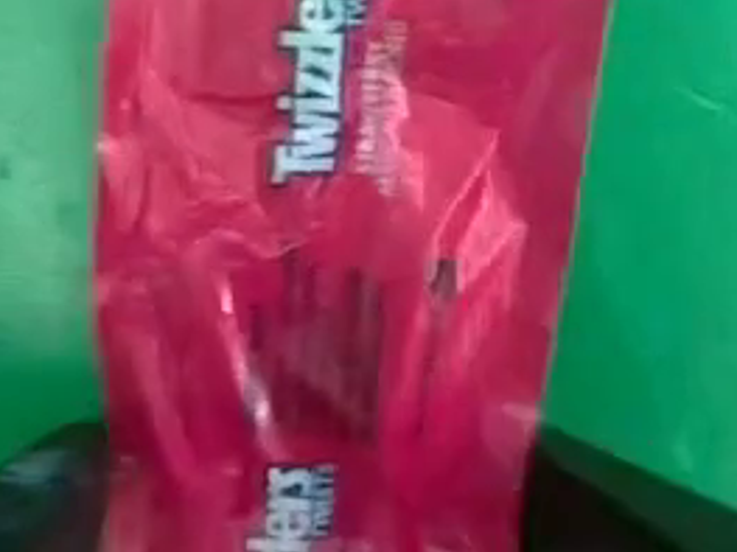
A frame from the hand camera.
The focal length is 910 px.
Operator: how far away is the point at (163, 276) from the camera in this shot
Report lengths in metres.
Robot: 0.09
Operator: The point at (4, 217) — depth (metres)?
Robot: 0.09
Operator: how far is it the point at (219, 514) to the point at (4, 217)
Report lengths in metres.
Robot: 0.04
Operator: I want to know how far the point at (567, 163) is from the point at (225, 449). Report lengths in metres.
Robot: 0.04
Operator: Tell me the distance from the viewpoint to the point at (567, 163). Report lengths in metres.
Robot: 0.09
